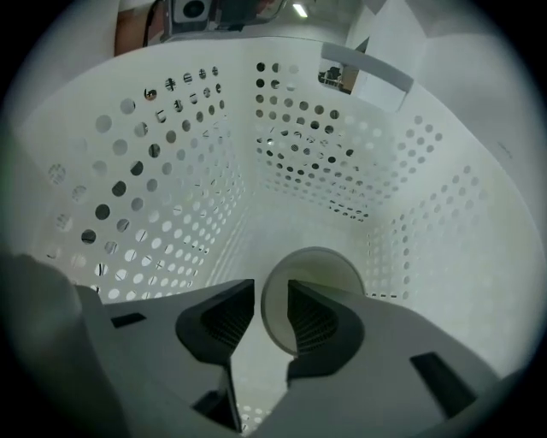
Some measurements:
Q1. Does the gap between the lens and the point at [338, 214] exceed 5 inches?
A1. yep

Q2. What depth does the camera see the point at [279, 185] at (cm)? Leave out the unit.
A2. 19.5

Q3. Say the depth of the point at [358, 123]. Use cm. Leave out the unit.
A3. 9.2

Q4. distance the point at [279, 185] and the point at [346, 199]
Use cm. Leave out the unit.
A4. 10.3

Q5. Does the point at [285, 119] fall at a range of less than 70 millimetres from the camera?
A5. nope

